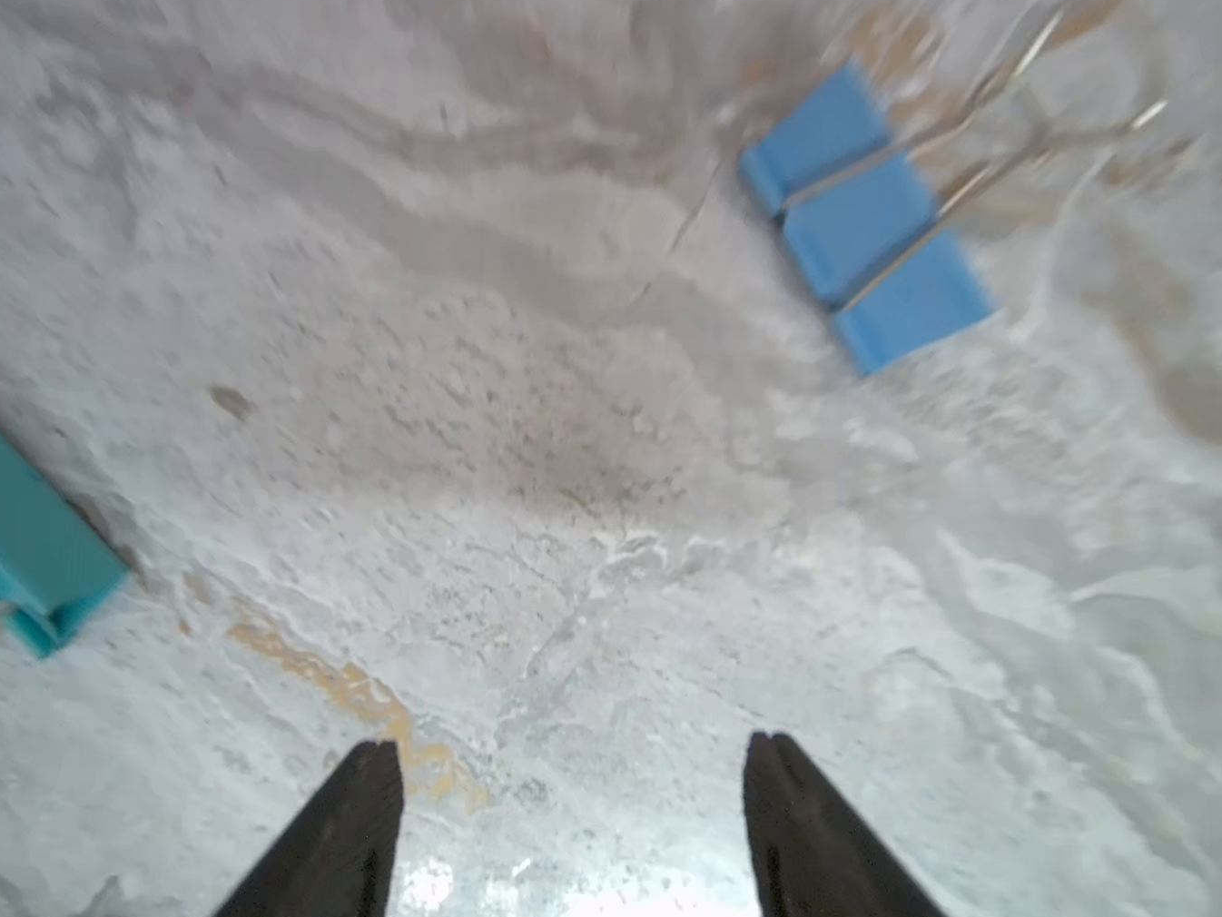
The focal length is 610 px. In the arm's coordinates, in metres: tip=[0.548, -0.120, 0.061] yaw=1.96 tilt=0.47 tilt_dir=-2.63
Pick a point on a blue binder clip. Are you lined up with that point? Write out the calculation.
Blue binder clip: pixel (9, 538)
Spot straight below the gripper: (584, 652)
Offset right in the image ≈ -0.125 m
Offset up in the image ≈ 0.025 m
Image right, in the arm's axes = (cos(yaw), sin(yaw)) = (cos(1.96), sin(1.96)) = (-0.379, 0.925)
Image up, in the arm's axes = (-sin(yaw), cos(yaw)) = (-0.925, -0.379)
Move = offset right × image right + offset up × image up = -0.125 × (-0.379, 0.925) + 0.025 × (-0.925, -0.379) = (0.024, -0.125) m
New position = tip + move = (0.548, -0.120) + (0.024, -0.125) = (0.572, -0.245) m
Length of the move = √(0.024² + (-0.125)²) = 0.127 m
Lined up (within 0.02 m)? 0.127 ≥ 0.02, so no
